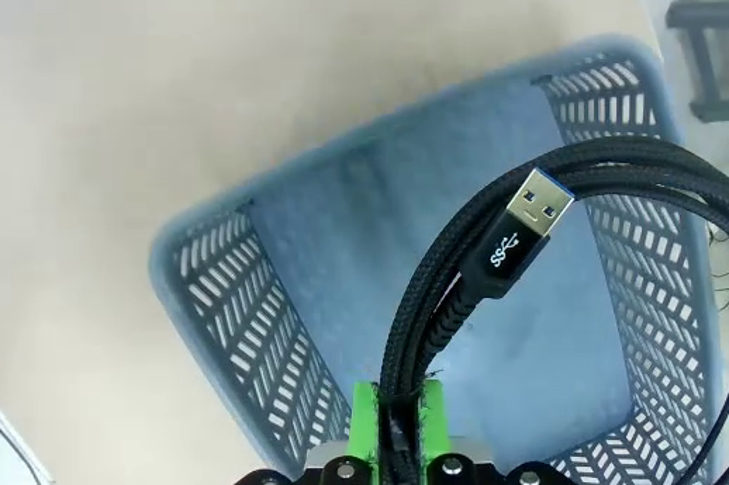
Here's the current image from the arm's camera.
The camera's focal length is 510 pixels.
Turn this picture through a half turn: is the black USB plug then on the left or right of it? -> left
To keep the black USB plug in the shot while discarding one half, left or right, which half goes? -> left
